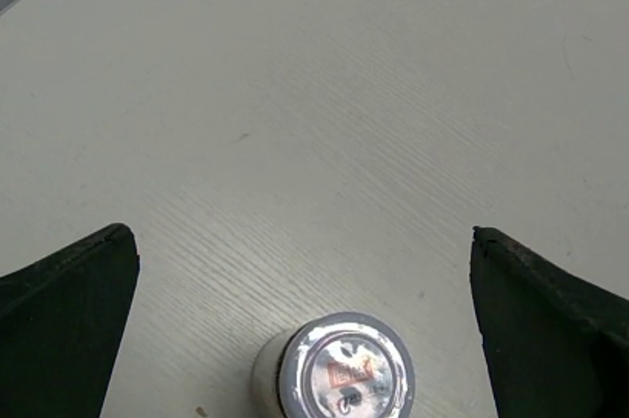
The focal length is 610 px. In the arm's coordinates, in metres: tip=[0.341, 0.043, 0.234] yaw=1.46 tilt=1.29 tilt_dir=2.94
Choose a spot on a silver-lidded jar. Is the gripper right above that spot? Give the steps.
Silver-lidded jar: pixel (331, 380)
Going straight down, the gripper lands at: (199, 342)
Error right in the image ≈ 0.048 m
Error up in the image ≈ -0.026 m
Image right, in the arm's axes = (cos(yaw), sin(yaw)) = (cos(1.46), sin(1.46)) = (0.111, 0.994)
Image up, in the arm's axes = (-sin(yaw), cos(yaw)) = (-0.994, 0.111)
Move = error right × image right + error up × image up = 0.048 × (0.111, 0.994) + (-0.026) × (-0.994, 0.111) = (0.031, 0.045) m
Goal = tip + move = (0.341, 0.043) + (0.031, 0.045) = (0.372, 0.088) m
Distance to move = √(0.031² + 0.045²) = 0.055 m
Lined up (within 0.02 m)? 0.055 ≥ 0.02, so no
